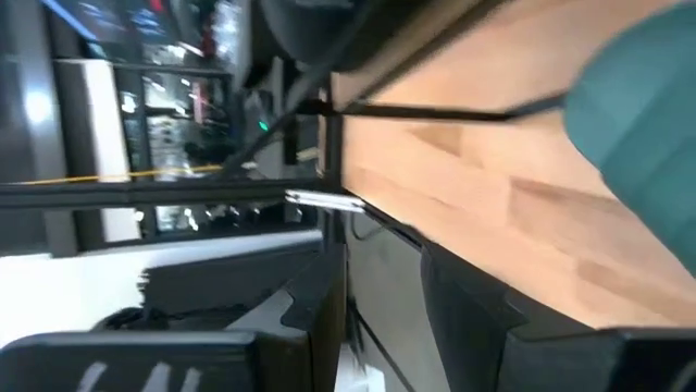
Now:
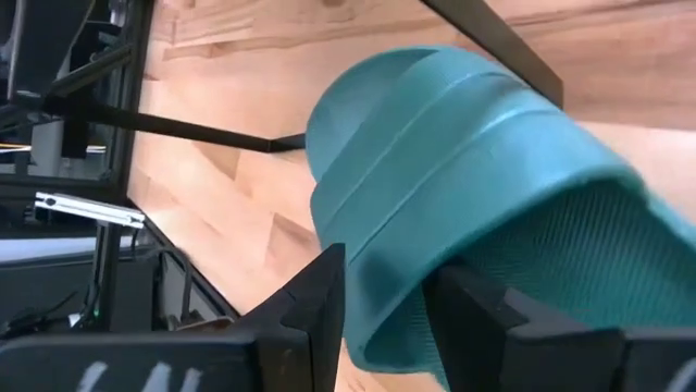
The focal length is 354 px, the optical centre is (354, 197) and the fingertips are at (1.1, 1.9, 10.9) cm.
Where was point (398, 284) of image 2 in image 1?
out of view
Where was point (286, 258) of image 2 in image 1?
[533, 216]
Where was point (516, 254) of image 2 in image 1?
out of view
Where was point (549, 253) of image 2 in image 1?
out of view
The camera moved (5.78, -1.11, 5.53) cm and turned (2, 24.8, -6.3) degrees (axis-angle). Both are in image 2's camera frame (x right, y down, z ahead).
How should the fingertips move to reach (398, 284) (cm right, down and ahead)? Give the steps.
In image 1: out of view, so can't triangulate
Estimated depth: about 9.5 cm
Right of the camera = (x - centre x) * depth / focal length = (398 - 354) * 9.5 / 354 = 1.2 cm
Down from the camera = (y - centre y) * depth / focal length = (284 - 197) * 9.5 / 354 = 2.3 cm
From the fingertips = (right, down, depth) - fingertips = (1.2, 2.3, 9.5) - (1.1, 1.9, 10.9) = (0.1, 0.4, -1.4) cm
Between the fingers? yes
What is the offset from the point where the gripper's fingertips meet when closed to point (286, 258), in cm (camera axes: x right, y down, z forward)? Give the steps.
In image 1: (533, 216)
Lens distortion: small
Without the rotation = (533, 216) rotated by (-2, -24.8, 6.3) degrees = (364, 235)
Parallax in x = 364 - 286 = 78 px
Pixels from centre = 364 - 354 = 10 px
Depth = (focal length * move right - pixels from centre * move ahead) / parallax = (354 * 5.78 - 10 * 5.53) / 78 = (2046.12 - 55.3) / 78 = 1990.82 / 78 = 25.5 cm
Right of the camera = (x - centre x) * depth / focal length = (286 - 354) * 25.5 / 354 = -4.9 cm
Down from the camera = (y - centre y) * depth / focal length = (258 - 197) * 25.5 / 354 = 4.4 cm
From the fingertips = (right, down, depth) - fingertips = (-4.9, 4.4, 25.5) - (1.1, 1.9, 10.9) = (-6.0, 2.5, 14.6) cm
Between the fingers? no
